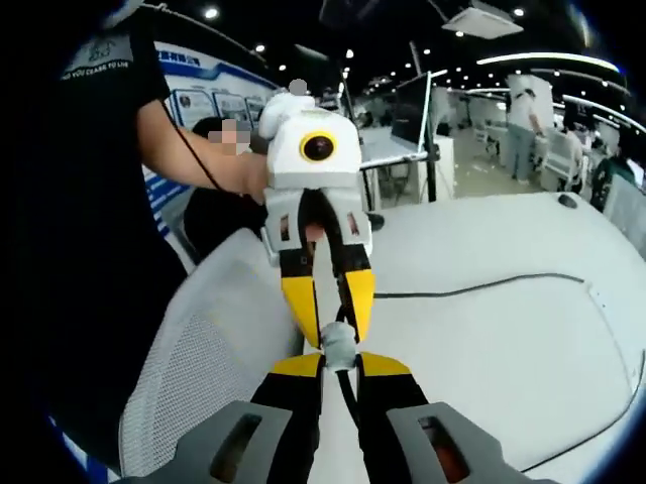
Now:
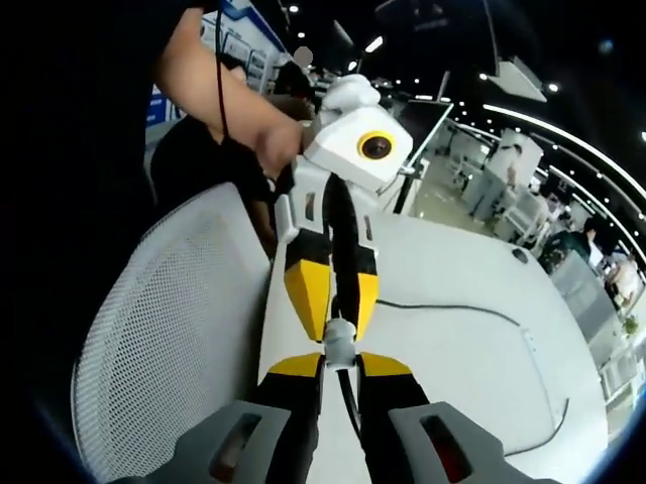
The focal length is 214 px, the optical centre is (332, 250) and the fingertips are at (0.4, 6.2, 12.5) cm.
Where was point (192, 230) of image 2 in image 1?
[215, 280]
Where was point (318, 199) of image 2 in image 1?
[292, 218]
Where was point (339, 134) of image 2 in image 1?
[281, 155]
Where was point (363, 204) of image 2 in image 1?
[345, 202]
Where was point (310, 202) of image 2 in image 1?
[285, 224]
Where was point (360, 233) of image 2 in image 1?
[344, 232]
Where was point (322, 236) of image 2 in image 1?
[300, 250]
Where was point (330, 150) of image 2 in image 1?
[284, 172]
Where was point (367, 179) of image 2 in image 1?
[338, 178]
